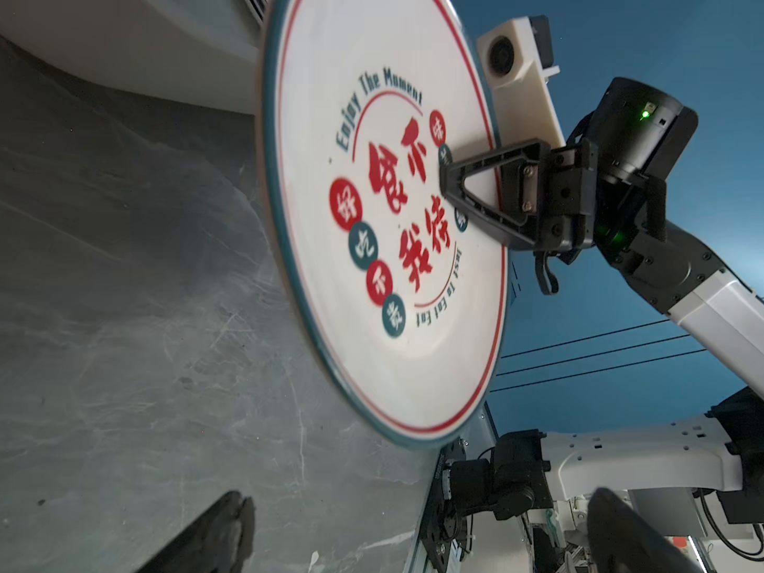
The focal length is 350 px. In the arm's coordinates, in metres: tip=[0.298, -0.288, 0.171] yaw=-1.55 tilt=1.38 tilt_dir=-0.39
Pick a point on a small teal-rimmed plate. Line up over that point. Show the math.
Small teal-rimmed plate: pixel (374, 99)
Where the gripper would land: (75, 547)
Error right in the image ≈ -0.042 m (measured parallel to the ground, though from here the point appears right of the landing spot)
Error up in the image ≈ 0.137 m
Image right, in the arm's axes = (cos(yaw), sin(yaw)) = (cos(-1.55), sin(-1.55)) = (0.021, -1.000)
Image up, in the arm's axes = (-sin(yaw), cos(yaw)) = (1.000, 0.021)
Move = error right × image right + error up × image up = -0.042 × (0.021, -1.000) + 0.137 × (1.000, 0.021) = (0.136, 0.045) m
Target = tip + move = (0.298, -0.288) + (0.136, 0.045) = (0.434, -0.243) m
Distance to move = √(0.136² + 0.045²) = 0.143 m
Lined up before the move (within 0.02 m)? 0.143 ≥ 0.02, so no
